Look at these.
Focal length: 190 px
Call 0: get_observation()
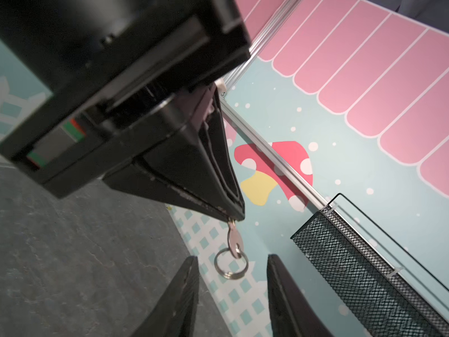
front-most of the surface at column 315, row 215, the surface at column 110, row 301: surface at column 110, row 301
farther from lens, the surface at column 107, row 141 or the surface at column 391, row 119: surface at column 391, row 119
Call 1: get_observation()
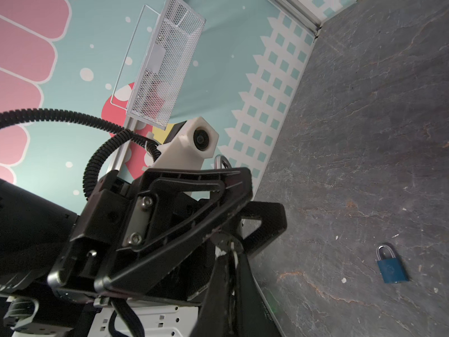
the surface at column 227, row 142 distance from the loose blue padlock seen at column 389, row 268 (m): 0.492
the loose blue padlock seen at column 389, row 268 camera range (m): 0.234
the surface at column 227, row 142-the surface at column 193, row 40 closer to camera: surface at column 193, row 40
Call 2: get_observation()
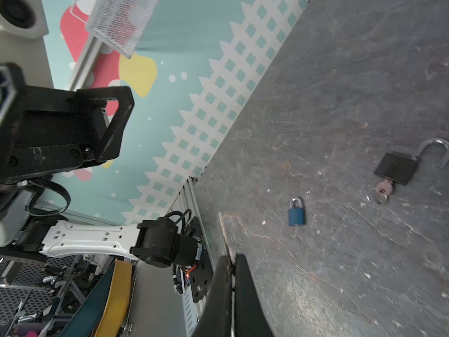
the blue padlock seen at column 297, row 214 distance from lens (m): 0.296
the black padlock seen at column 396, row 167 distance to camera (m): 0.211
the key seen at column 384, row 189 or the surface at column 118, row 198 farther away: surface at column 118, row 198
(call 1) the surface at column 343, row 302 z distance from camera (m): 0.283
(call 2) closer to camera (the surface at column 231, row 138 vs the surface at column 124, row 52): surface at column 124, row 52
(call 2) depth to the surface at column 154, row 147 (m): 0.662
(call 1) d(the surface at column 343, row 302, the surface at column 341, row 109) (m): 0.334
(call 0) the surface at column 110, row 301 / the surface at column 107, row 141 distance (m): 0.463
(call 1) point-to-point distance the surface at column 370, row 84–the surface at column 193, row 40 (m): 0.377
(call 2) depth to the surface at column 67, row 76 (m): 0.513
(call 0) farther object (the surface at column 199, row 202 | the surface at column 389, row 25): surface at column 389, row 25
